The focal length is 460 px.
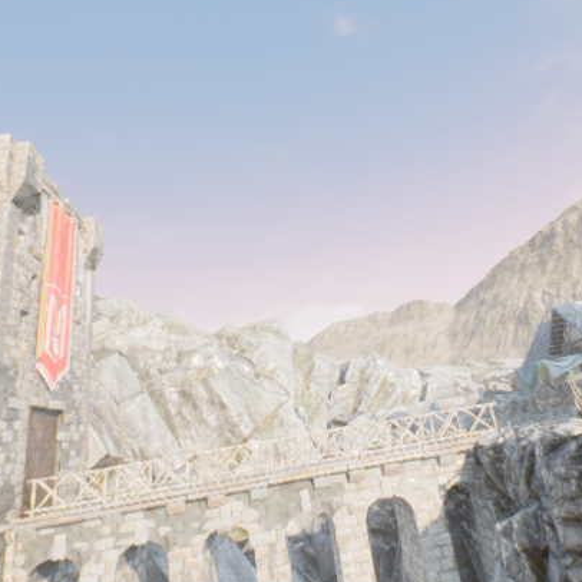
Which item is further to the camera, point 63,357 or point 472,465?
point 63,357

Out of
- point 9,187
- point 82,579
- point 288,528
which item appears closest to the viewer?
point 82,579

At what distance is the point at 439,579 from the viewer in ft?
58.0

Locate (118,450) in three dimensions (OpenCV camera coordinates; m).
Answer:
(-9.61, 8.72, 27.73)

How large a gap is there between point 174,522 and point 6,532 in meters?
5.58

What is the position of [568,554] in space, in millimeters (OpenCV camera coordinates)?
(7064, 6547, 12302)

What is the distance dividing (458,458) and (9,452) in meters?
16.9

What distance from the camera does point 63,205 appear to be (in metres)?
23.9

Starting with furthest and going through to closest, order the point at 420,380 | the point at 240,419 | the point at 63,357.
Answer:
the point at 420,380 → the point at 240,419 → the point at 63,357

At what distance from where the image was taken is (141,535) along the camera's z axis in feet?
59.1

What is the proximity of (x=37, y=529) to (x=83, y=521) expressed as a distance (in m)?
1.56

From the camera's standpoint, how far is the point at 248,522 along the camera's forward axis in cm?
1818

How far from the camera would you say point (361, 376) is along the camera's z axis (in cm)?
4217

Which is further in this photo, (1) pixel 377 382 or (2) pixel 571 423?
(1) pixel 377 382

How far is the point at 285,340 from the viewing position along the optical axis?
147 feet

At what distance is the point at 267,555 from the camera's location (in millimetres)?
17887

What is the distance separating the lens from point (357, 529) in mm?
18099

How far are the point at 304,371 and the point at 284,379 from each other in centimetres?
454

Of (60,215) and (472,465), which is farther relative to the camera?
(60,215)

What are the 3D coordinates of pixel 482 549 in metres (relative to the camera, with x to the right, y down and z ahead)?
(7.96, 10.48, 20.17)

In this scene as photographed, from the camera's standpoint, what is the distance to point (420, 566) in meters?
18.6

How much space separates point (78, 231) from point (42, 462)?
11.6 metres

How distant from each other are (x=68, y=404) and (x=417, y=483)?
53.3 ft
